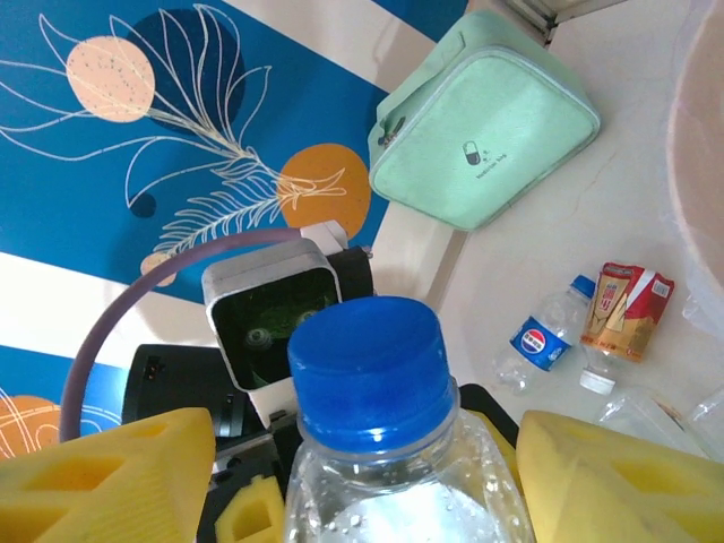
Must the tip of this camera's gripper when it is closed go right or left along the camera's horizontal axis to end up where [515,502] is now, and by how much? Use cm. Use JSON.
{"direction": "right", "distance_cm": 2.9}

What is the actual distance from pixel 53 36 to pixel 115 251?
10.70 inches

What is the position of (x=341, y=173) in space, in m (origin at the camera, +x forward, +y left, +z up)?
(0.708, 0.030, 0.156)

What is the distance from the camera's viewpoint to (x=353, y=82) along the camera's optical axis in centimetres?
68.2

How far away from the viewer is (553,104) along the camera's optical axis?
527 mm

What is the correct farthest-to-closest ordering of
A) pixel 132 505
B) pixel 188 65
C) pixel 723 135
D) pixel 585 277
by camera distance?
pixel 188 65, pixel 585 277, pixel 723 135, pixel 132 505

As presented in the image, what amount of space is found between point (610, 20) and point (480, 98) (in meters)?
0.282

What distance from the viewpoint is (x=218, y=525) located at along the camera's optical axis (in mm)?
127

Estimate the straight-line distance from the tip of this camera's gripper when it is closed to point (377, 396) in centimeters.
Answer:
2.1

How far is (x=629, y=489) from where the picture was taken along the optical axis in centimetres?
6.2

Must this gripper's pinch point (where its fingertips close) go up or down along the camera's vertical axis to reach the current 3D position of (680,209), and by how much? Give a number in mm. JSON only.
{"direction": "up", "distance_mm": 57}

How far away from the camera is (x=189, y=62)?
594 millimetres

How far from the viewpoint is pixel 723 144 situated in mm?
191

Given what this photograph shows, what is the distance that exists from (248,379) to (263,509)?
0.042 m

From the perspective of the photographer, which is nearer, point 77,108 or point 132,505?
point 132,505

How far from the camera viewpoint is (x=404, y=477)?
0.082m

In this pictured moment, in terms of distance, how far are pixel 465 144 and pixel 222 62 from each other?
0.350m

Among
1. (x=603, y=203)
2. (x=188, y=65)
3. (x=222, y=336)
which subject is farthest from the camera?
(x=188, y=65)

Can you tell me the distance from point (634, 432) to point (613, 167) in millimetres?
320

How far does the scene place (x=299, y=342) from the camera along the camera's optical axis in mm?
87

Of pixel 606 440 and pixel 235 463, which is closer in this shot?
pixel 606 440

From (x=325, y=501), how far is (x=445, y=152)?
552mm

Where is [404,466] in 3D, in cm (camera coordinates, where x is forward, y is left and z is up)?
(8.2, -0.8, -3.6)

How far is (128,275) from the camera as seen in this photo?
63.0 cm

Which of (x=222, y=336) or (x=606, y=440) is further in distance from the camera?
(x=222, y=336)

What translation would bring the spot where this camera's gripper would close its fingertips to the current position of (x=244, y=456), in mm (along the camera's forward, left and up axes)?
(70, 44, -35)

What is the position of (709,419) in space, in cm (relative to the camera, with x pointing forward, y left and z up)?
(33.9, -26.9, -11.4)
